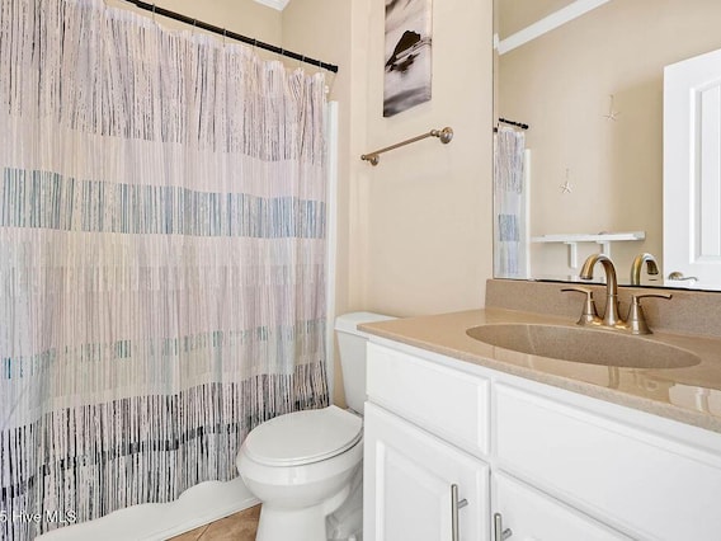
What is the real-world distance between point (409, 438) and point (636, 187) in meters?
0.83

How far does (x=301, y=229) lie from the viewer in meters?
1.68

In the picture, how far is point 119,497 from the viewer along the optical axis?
1.30 m

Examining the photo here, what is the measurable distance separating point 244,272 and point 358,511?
1.03 m

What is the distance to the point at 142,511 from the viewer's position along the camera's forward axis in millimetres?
1408

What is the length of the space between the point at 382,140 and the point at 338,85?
391 mm

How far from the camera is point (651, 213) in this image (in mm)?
910

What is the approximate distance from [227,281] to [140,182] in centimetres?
46

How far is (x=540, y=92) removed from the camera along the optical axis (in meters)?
1.16

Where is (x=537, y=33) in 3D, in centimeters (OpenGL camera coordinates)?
(55, 74, -117)

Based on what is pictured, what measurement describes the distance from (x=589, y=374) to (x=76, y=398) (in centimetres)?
147

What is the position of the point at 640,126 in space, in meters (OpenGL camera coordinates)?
(0.70, 0.36, -0.93)

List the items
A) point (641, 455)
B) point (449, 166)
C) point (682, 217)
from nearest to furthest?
point (641, 455) → point (682, 217) → point (449, 166)

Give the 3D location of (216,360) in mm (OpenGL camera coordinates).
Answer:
(-569, -354, -1494)

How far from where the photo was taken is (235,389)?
1.51 meters

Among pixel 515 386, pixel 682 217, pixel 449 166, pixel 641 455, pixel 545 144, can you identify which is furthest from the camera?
pixel 449 166

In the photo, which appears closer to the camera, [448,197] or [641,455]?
[641,455]

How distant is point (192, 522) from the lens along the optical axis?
148cm

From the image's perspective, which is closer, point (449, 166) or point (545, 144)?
point (545, 144)

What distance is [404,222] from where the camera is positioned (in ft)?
5.25

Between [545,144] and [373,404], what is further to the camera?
[545,144]

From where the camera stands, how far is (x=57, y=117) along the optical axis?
1215 millimetres

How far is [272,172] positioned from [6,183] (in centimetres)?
84
